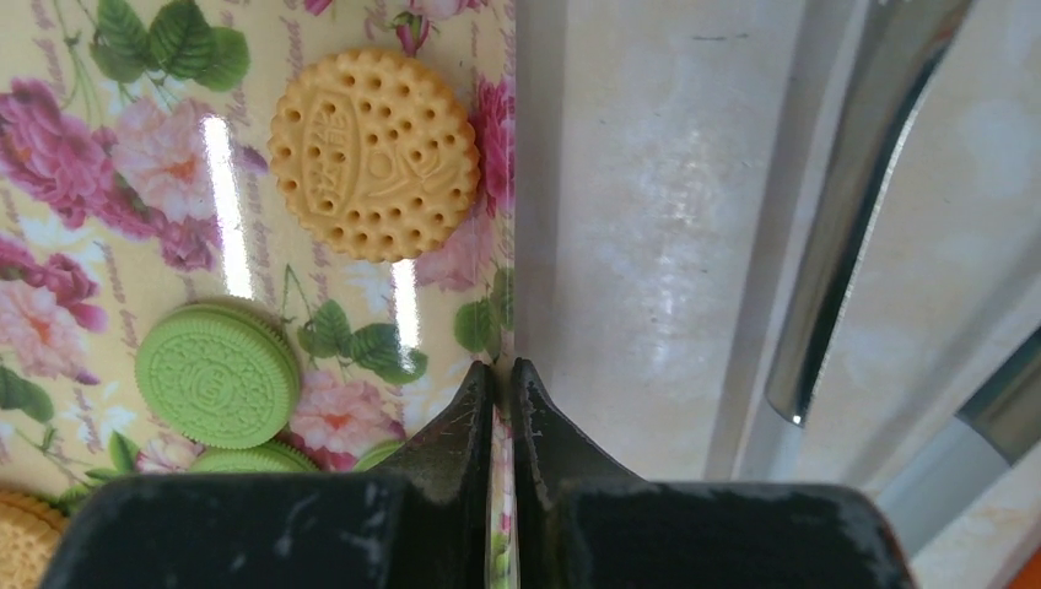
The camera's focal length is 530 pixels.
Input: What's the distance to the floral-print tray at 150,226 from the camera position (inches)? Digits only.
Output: 5.5
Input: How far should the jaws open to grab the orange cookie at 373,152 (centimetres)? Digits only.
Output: 4.7
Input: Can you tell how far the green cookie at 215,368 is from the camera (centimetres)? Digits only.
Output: 14.8
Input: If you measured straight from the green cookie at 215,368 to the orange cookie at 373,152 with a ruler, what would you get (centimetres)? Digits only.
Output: 7.9
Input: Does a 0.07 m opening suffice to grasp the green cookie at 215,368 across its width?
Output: yes
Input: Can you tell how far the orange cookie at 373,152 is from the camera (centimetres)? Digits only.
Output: 12.1
